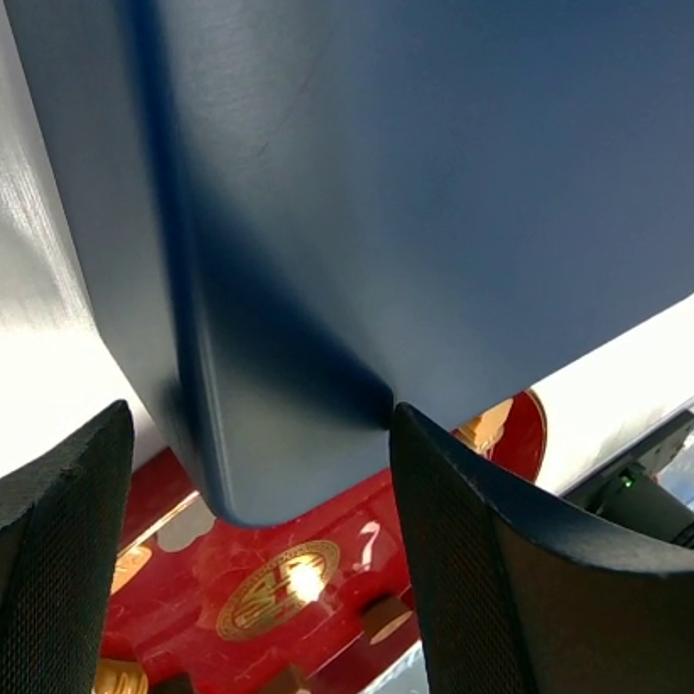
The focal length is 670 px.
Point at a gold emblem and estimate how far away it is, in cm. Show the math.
Position in the image: (296, 576)
Edges: (218, 633), (336, 549)
Apparent size = sqrt((336 - 218)^2 + (633 - 549)^2) = 145 px
True size ≈ 6.9 cm
Distance from the camera = focal length * true size / apparent size = 670 * 6.9 / 145 = 31.9 cm
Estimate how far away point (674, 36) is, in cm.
12.7
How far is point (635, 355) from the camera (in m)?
0.41
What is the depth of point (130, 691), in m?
0.27
